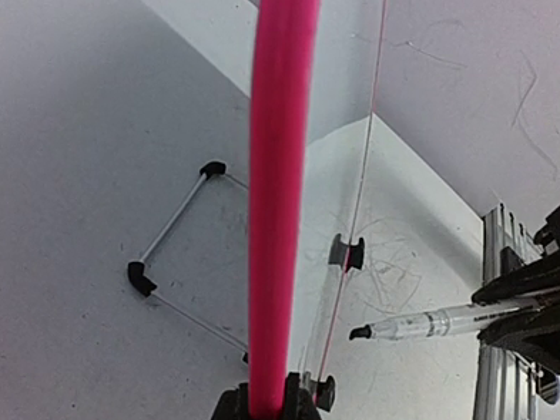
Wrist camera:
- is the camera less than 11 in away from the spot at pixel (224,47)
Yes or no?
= No.
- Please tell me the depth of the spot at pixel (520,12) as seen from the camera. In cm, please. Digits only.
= 59
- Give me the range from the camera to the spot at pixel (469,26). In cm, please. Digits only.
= 63
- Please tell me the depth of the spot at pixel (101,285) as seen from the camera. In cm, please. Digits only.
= 31
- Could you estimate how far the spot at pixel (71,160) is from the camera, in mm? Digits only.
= 346
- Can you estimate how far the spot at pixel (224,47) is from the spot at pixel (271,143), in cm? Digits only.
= 56
